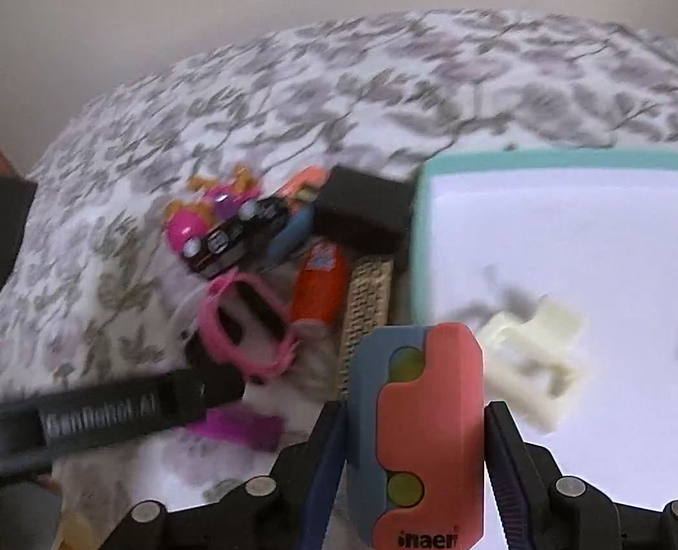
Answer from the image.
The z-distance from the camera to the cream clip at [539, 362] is 5.6 in.
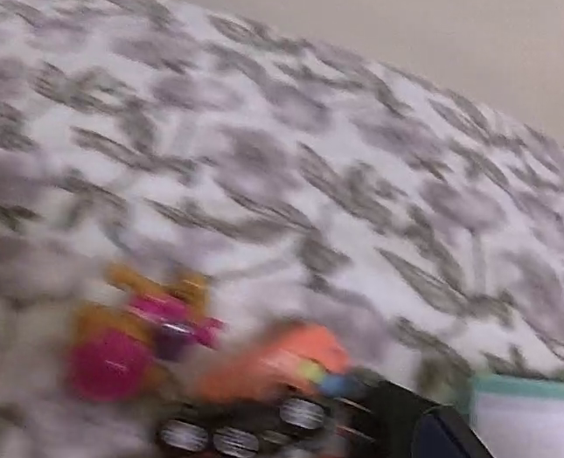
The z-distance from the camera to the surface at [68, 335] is 9.2 in.
